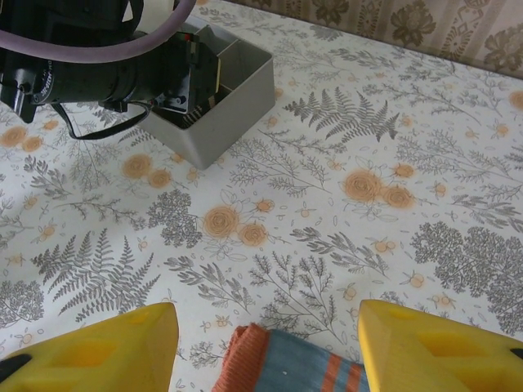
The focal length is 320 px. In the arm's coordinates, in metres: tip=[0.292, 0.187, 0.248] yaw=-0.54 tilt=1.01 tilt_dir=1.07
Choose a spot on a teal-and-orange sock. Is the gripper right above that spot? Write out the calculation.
Teal-and-orange sock: at (288, 369)
Spot straight below the gripper: (286, 370)
Offset right in the picture ~ 0.002 m
Offset up in the picture ~ 0.001 m
Picture right, in the arm's axes = (cos(yaw), sin(yaw)) = (cos(-0.54), sin(-0.54)) = (0.858, -0.514)
Picture up, in the arm's axes = (-sin(yaw), cos(yaw)) = (0.514, 0.858)
Move = offset right * picture right + offset up * picture up = 0.002 * (0.858, -0.514) + 0.001 * (0.514, 0.858) = (0.002, 0.000) m
New position = tip + move = (0.292, 0.187) + (0.002, 0.000) = (0.294, 0.187) m
Distance to move = sqrt(0.002**2 + 0.000**2) = 0.002 m
Lined up (within 0.02 m)? 0.002 < 0.02, so yes
